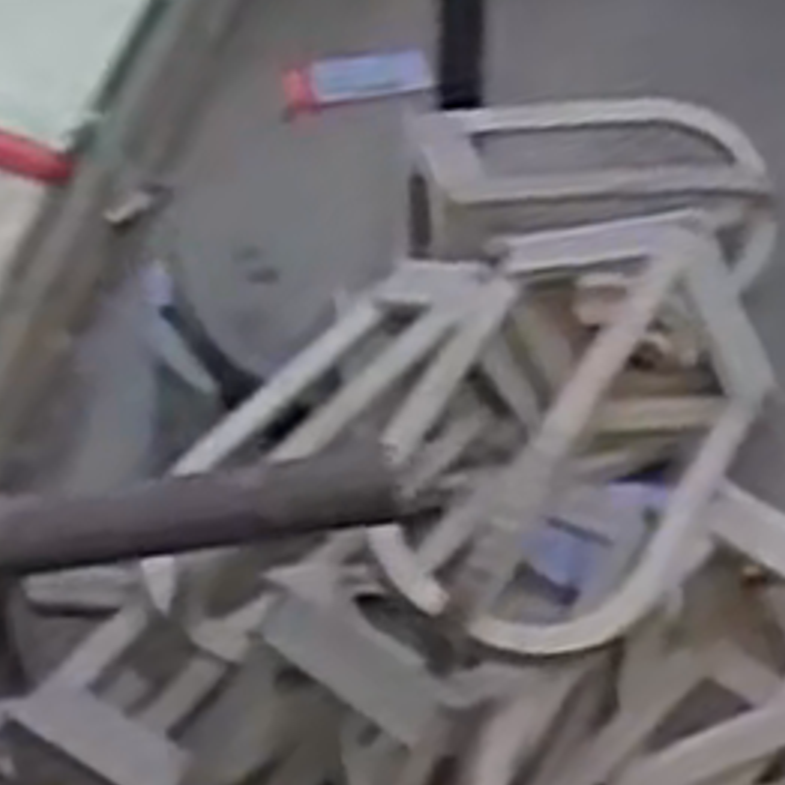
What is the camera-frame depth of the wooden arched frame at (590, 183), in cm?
158.0
